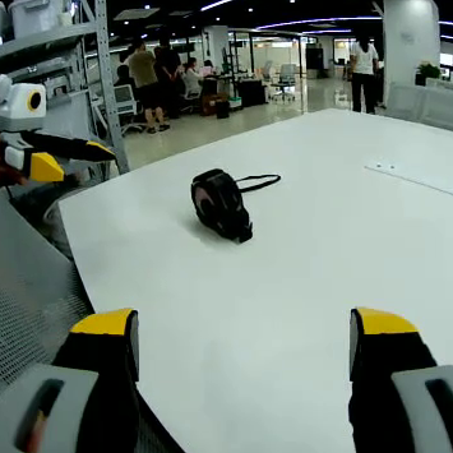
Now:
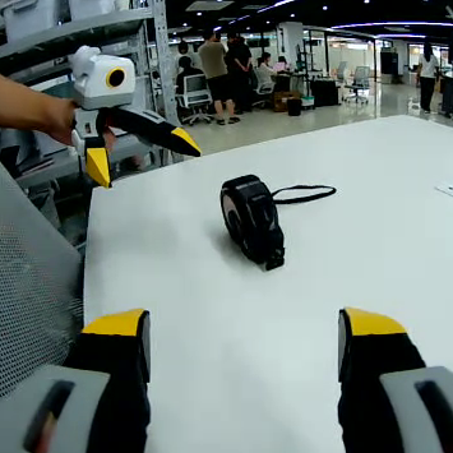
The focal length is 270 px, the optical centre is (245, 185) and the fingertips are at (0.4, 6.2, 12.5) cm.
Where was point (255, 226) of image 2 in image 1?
[227, 209]
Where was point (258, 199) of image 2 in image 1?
[227, 186]
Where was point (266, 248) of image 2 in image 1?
[237, 225]
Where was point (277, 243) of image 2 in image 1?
[244, 220]
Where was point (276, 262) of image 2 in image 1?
[246, 235]
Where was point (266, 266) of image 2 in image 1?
[238, 239]
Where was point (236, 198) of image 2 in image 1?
[209, 188]
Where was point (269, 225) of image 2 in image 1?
[237, 207]
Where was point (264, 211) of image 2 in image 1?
[233, 195]
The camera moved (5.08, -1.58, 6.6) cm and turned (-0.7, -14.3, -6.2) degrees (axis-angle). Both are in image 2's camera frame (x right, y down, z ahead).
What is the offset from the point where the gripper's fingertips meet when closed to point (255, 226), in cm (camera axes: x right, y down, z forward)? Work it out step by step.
Same point in image 1: (227, 209)
Lens distortion: small
Without the rotation = (227, 209) rotated by (0.7, 14.3, 6.2) degrees = (292, 208)
Disparity in x = 292 - 255 = 37 px
Pixels from centre = 292 - 245 = 47 px
Depth = (focal length × move right - pixels from centre × move ahead) / disparity = (270 × 5.08 - 47 × 6.6) / 37 = (1371.6 - 310.2) / 37 = 1061.4 / 37 = 28.7 cm
Right of the camera = (x - centre x) × depth / focal length = (255 - 245) × 28.7 / 270 = 1.1 cm
Down from the camera = (y - centre y) × depth / focal length = (226 - 185) × 28.7 / 270 = 4.4 cm
Offset = (right, down, depth) - fingertips = (1.1, 4.4, 28.7) - (0.4, 6.2, 12.5) = (0.7, -1.8, 16.2) cm
Would closing now pinch that exact spot? no
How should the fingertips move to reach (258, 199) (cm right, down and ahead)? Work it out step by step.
Same point in image 1: (227, 186)
Lens distortion: small
Without the rotation = (227, 186) rotated by (0.7, 14.3, 6.2) degrees = (295, 184)
Disparity in x = 295 - 258 = 37 px
Pixels from centre = 295 - 245 = 50 px
Depth = (focal length × move right - pixels from centre × move ahead) / disparity = (270 × 5.08 - 50 × 6.6) / 37 = (1371.6 - 330) / 37 = 1041.6 / 37 = 28.2 cm
Right of the camera = (x - centre x) × depth / focal length = (258 - 245) × 28.2 / 270 = 1.4 cm
Down from the camera = (y - centre y) × depth / focal length = (199 - 185) × 28.2 / 270 = 1.5 cm
Offset = (right, down, depth) - fingertips = (1.4, 1.5, 28.2) - (0.4, 6.2, 12.5) = (1.0, -4.7, 15.7) cm
Would closing now pinch that exact spot? no
